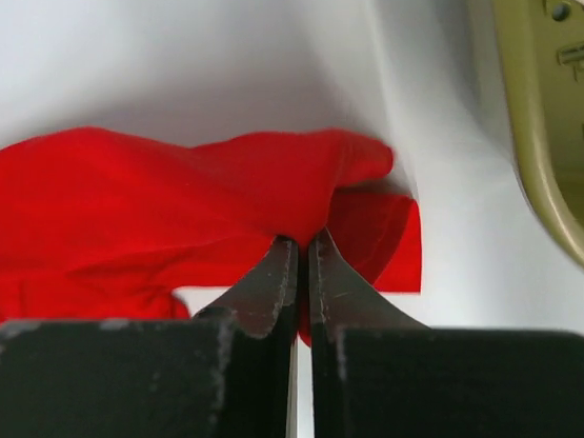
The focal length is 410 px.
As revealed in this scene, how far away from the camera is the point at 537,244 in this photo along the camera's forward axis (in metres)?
0.289

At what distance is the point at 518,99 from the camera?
0.143 m

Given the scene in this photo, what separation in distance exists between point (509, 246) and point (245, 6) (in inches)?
10.26

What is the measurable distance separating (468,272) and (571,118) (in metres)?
0.123

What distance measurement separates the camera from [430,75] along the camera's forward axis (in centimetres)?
28.3

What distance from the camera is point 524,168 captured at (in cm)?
14.9

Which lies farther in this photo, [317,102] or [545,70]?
[317,102]

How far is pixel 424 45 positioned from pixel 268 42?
4.38 inches

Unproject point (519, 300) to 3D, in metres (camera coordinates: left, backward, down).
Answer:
(-0.169, -0.298, 0.061)

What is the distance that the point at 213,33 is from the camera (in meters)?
0.310

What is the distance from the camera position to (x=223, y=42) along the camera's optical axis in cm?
31.0

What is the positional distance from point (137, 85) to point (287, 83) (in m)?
0.122

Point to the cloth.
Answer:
[173, 200]

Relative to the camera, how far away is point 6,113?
1.169 feet

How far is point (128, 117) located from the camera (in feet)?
1.099

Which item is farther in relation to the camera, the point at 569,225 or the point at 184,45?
the point at 184,45

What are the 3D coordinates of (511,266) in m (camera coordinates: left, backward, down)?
(-0.161, -0.295, 0.035)

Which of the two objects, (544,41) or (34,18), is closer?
(544,41)
